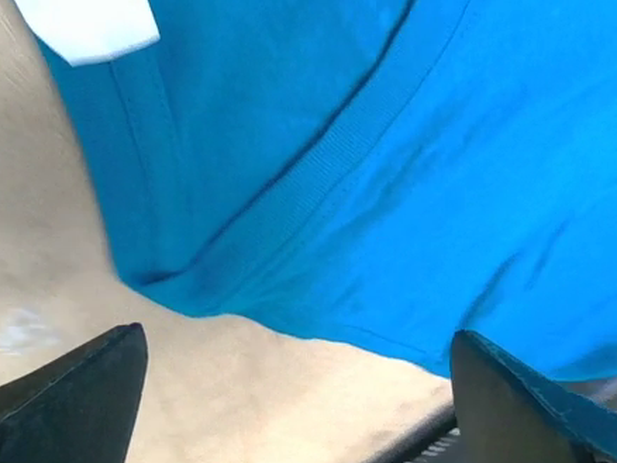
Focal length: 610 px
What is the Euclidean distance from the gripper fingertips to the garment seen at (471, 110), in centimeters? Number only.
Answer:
9.3
